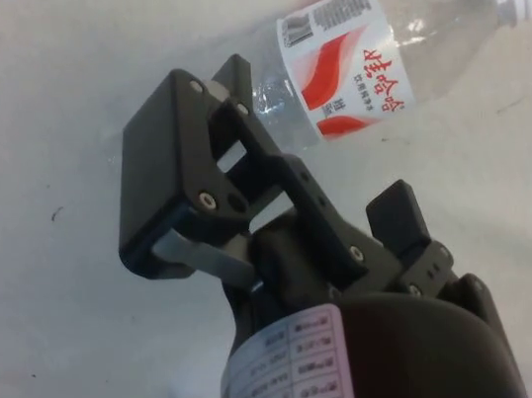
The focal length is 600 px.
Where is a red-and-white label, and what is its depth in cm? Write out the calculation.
Pixel: (337, 44)
Opposite edges: (318, 3), (372, 123)
Size in the image = √((372 − 318)² + (123 − 3)²) = 132 px
True size ≈ 6.3 cm
Depth = focal length × true size / size in the image = 600 × 6.3 / 132 = 28.6 cm
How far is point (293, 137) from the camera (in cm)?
29.5
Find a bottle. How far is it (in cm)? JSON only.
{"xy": [377, 49], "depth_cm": 26.7}
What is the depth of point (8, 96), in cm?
35.1
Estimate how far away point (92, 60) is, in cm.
33.6
